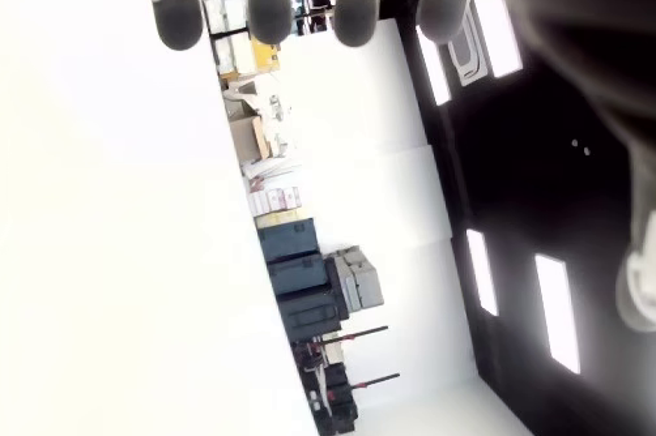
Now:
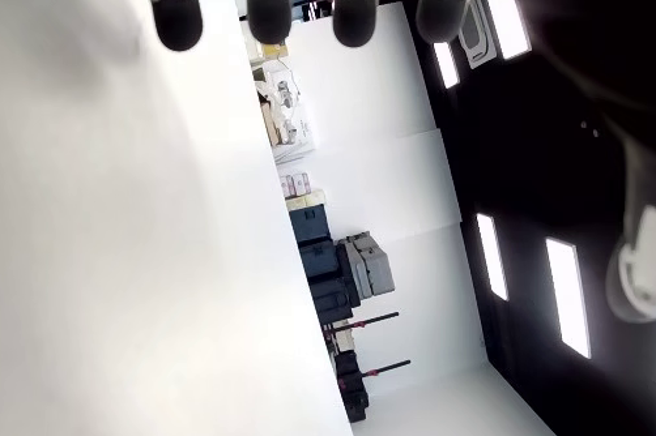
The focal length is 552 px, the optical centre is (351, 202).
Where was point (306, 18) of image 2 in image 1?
[300, 33]
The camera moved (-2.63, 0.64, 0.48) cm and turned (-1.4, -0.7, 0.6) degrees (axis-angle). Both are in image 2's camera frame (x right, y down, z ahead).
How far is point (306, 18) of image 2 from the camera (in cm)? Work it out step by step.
Same point in image 1: (300, 33)
Lens distortion: too large to triangulate
Estimated depth ≈ 630.9 cm
